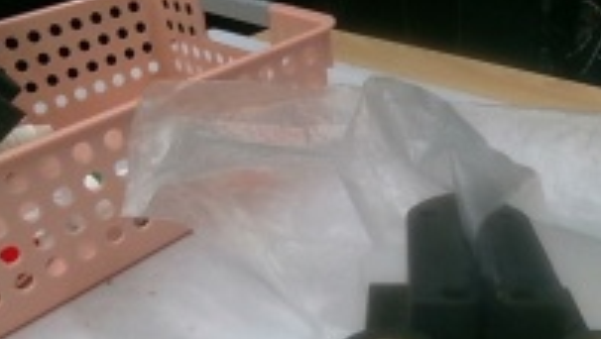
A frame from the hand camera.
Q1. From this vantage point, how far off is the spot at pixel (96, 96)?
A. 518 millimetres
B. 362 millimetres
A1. A

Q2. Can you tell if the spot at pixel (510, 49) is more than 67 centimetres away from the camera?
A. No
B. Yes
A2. B

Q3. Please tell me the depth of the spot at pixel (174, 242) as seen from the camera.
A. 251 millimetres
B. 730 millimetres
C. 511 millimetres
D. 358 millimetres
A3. D

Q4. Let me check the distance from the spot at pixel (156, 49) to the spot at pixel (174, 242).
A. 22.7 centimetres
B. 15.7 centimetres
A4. A

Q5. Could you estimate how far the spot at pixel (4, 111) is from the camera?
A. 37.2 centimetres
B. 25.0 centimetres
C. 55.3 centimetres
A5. A

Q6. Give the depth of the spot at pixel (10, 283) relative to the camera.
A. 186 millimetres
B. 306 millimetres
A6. B

